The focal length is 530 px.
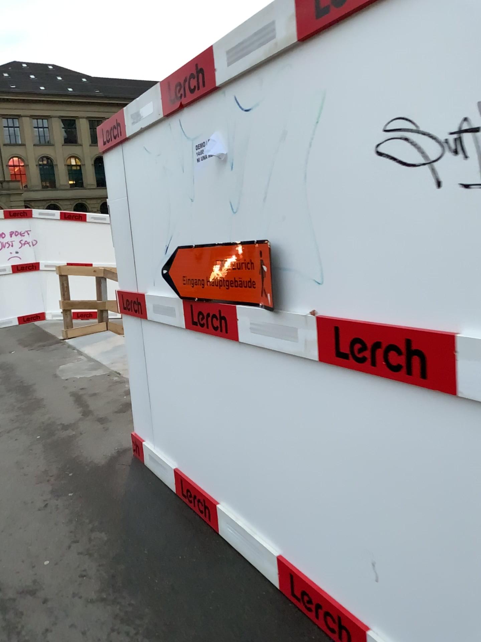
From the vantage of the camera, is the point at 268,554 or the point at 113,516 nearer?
the point at 268,554

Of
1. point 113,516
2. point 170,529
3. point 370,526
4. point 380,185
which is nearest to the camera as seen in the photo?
point 380,185

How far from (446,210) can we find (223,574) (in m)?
1.75

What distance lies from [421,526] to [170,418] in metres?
1.77

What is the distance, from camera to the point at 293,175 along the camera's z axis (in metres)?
1.69

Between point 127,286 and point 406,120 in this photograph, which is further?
point 127,286

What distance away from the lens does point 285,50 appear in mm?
1614

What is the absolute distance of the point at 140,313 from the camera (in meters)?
3.07

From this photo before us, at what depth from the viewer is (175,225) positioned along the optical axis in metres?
2.56

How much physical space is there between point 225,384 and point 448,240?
128 cm

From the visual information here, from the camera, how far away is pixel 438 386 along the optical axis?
1291mm

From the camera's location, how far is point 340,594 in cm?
179

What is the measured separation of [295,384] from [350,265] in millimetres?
513

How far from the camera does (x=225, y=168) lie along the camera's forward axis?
6.72ft

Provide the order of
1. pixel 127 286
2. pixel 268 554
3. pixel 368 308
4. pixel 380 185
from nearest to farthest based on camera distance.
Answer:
pixel 380 185 < pixel 368 308 < pixel 268 554 < pixel 127 286

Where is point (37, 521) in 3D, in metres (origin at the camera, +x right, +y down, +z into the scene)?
(-1.06, 1.08, 2.78)

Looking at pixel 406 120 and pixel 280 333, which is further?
pixel 280 333

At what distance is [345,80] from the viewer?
4.68 ft

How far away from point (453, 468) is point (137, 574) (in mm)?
1519

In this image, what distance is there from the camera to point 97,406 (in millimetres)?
4539

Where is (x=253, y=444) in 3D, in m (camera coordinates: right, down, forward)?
(0.06, 0.53, 2.18)

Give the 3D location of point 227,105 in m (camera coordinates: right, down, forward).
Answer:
(-0.04, -0.77, 1.96)

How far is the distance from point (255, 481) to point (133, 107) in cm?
189
